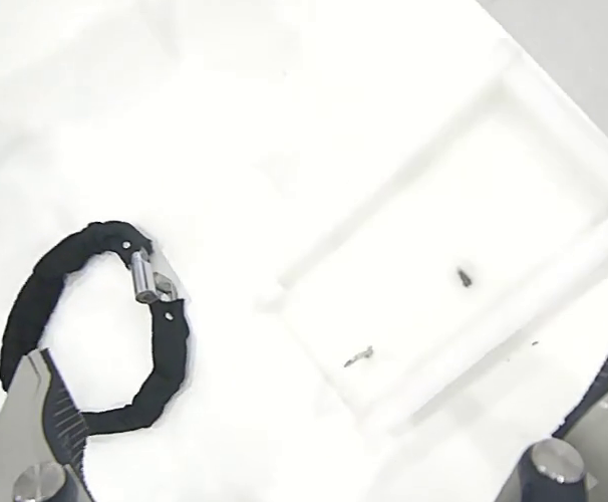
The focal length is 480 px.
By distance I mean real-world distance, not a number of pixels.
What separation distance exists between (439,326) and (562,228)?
11.2 cm

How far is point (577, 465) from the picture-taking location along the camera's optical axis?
77 millimetres

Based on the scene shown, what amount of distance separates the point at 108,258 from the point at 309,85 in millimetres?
249

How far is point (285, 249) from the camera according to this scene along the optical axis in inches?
16.57

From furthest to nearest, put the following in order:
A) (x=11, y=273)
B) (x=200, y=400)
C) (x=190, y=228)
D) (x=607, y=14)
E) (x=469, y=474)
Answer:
(x=607, y=14) > (x=11, y=273) > (x=190, y=228) > (x=200, y=400) > (x=469, y=474)

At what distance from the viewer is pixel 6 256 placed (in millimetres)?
517

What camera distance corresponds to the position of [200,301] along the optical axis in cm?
43.7

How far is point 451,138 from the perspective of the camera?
1.262 feet

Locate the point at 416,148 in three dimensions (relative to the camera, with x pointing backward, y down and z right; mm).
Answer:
(-395, -80, 85)

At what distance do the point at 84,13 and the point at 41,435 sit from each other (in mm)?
548

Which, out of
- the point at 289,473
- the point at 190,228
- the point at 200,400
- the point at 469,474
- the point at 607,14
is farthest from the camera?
the point at 607,14

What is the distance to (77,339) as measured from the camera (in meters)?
0.47

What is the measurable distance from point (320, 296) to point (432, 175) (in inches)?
5.22

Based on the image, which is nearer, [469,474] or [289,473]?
[469,474]

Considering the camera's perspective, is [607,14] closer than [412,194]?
No

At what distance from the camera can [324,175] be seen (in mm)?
421

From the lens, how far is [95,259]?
481 mm

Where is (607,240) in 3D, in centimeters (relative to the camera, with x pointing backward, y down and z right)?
(-32.7, -0.8, 20.6)

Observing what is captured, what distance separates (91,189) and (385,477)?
0.39 metres

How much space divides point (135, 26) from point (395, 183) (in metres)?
0.31

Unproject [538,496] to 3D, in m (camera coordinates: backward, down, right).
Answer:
(-0.072, 0.040, 0.038)

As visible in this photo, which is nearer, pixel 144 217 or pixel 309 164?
pixel 309 164

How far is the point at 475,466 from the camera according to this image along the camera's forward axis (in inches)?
13.36
